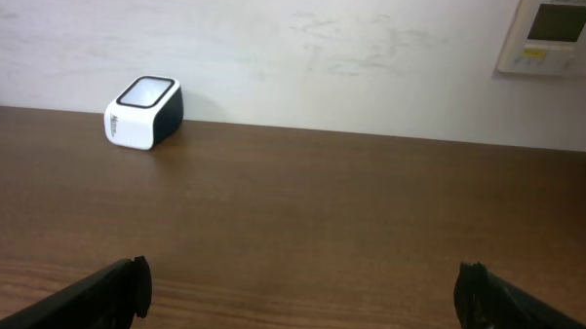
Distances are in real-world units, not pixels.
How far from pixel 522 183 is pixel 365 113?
28.3 centimetres

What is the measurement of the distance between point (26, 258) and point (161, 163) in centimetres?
20.8

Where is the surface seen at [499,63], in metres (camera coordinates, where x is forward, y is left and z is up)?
(0.548, -0.362, 0.177)

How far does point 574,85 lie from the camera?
56.1cm

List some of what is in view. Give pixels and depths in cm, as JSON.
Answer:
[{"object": "pale wall", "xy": [278, 49], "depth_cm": 56.1}, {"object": "pale panel", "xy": [557, 32], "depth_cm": 51.6}]

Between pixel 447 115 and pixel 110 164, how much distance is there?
0.590 m

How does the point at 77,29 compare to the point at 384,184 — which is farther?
the point at 77,29

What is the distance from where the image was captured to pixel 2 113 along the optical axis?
0.609m

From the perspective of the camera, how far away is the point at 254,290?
0.960 ft

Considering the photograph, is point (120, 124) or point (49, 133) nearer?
point (120, 124)

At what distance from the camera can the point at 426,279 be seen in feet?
1.036

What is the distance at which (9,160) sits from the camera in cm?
46.3

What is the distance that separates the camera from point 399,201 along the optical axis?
1.416ft

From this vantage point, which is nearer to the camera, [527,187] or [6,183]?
[6,183]

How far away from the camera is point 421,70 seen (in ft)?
1.851

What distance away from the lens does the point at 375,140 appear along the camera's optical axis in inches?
23.85

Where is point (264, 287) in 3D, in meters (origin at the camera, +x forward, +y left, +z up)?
(0.295, 0.026, -0.115)

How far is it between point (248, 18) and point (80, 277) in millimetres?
450
